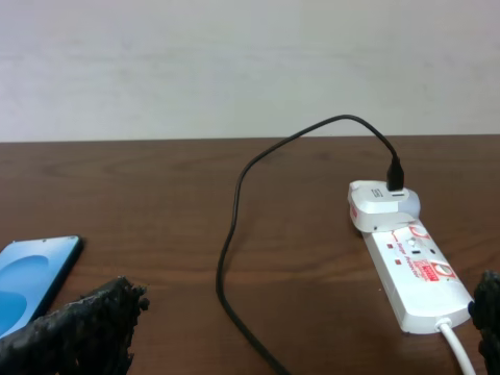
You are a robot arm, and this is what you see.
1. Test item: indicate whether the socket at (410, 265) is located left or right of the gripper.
right
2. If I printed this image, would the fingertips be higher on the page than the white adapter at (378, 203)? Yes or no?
No.
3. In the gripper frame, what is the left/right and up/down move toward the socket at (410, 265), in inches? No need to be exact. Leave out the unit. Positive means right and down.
(4, 5)
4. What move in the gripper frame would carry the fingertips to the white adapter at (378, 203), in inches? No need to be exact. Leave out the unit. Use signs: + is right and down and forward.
(3, 3, 9)
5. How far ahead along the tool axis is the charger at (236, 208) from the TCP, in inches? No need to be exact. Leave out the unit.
12
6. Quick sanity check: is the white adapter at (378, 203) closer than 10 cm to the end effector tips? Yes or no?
No.
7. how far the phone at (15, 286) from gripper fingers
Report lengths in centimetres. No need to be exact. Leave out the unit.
33
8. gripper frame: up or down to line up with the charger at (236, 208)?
down
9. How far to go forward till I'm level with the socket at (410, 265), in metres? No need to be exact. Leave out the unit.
0.18
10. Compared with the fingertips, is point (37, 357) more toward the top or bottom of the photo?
Bottom.
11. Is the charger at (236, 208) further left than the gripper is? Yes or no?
Yes.
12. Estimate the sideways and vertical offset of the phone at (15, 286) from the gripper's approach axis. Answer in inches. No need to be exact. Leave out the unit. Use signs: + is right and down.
(-10, 5)
